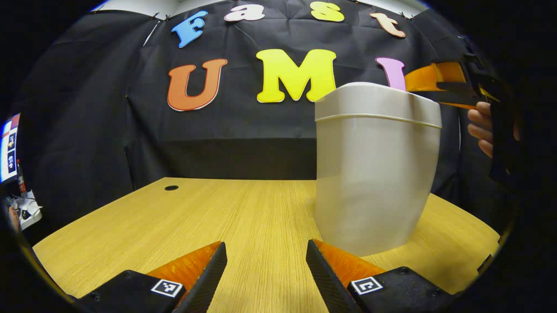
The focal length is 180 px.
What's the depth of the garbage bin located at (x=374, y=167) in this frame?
0.192 metres
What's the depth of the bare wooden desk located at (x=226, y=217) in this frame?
0.359 metres
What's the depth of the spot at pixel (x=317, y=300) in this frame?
0.136 metres
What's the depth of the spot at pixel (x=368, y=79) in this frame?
0.634 metres
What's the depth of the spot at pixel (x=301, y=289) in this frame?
0.159 metres
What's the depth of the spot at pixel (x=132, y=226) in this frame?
0.256 metres
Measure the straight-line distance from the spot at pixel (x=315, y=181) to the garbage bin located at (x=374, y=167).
0.481 metres
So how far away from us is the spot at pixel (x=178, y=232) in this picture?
0.273 metres
